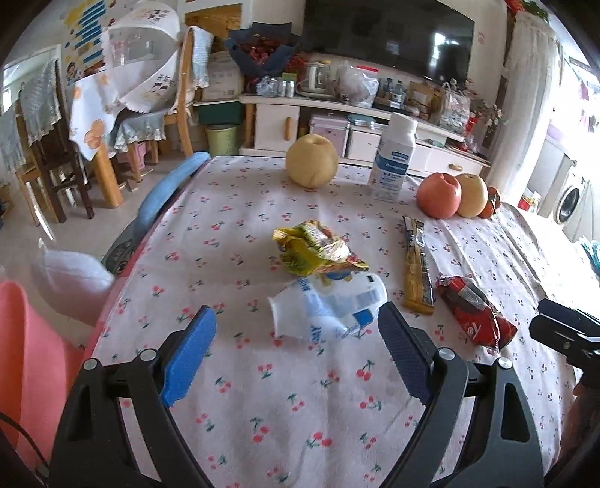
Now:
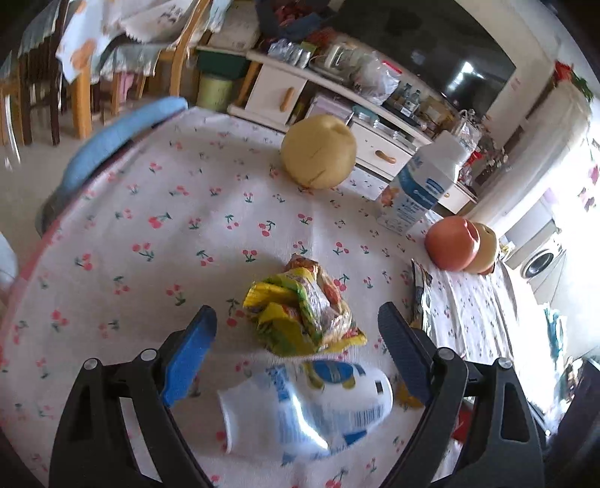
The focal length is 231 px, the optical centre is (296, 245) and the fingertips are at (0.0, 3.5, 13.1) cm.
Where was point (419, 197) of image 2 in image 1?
[392, 168]
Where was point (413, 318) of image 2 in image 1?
[407, 251]
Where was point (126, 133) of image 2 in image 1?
[176, 182]
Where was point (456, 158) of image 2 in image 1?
[408, 129]
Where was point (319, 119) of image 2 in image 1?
[304, 138]
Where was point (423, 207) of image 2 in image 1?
[399, 174]
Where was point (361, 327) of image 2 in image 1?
[362, 259]
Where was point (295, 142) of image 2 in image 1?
[293, 159]
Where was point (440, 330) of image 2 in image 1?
[440, 260]
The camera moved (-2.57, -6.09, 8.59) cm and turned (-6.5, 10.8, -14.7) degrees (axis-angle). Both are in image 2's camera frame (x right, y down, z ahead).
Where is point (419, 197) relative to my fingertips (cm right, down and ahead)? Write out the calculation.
In image 1: (392, 168)
Lens distortion: large, but it has little effect on this depth
Corrected for the turn = (392, 168) rotated by (6.5, -10.8, 14.7) degrees = (366, 165)
Disparity in x = 366 - 419 = -53 px
Pixels from centre = 366 - 296 = 70 px
Depth = (focal length * move right - pixels from centre * move ahead) / disparity = (231 * (-2.57) - 70 * 8.59) / (-53) = (-593.67 - 601.3) / (-53) = -1194.97 / (-53) = 22.5 cm
Right of the camera ~ 13.5 cm
Down from the camera ~ -5.3 cm
Offset = (right, down, depth) - fingertips = (13.5, -5.3, 22.5) - (0.0, 3.5, 13.1) = (13.5, -8.8, 9.4) cm
If I closed now, would that point be between the fingertips? no
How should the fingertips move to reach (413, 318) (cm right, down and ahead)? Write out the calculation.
In image 1: (407, 251)
Lens distortion: too large to triangulate
Depth by eye ~ 18.2 cm
Right of the camera ~ 10.6 cm
Down from the camera ~ 6.7 cm
Offset = (right, down, depth) - fingertips = (10.6, 6.7, 18.2) - (0.0, 3.5, 13.1) = (10.6, 3.2, 5.1) cm
If I closed now, would that point be between the fingertips? no
